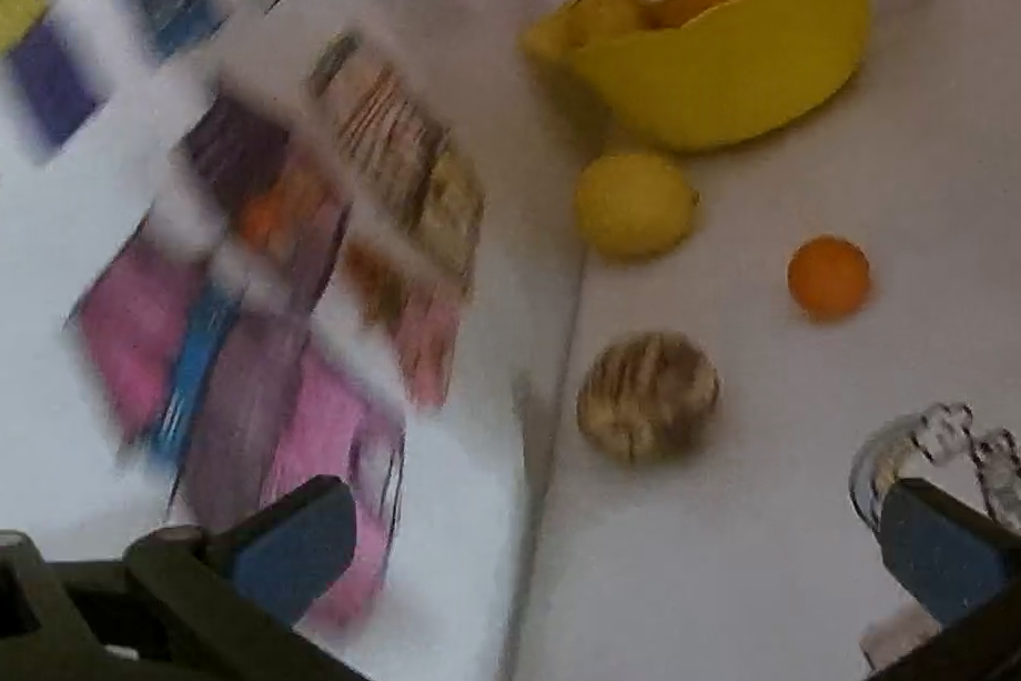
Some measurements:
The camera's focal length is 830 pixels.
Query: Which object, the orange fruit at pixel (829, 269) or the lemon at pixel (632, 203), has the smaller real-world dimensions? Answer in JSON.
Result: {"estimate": "orange fruit"}
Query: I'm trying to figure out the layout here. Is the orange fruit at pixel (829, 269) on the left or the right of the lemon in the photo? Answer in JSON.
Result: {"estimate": "right"}
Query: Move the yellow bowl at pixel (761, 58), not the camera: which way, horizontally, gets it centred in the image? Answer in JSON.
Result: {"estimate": "left"}
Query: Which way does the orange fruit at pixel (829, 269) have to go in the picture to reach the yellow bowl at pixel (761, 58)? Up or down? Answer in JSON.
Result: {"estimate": "up"}
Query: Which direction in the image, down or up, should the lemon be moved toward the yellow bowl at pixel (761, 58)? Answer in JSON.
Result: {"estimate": "up"}
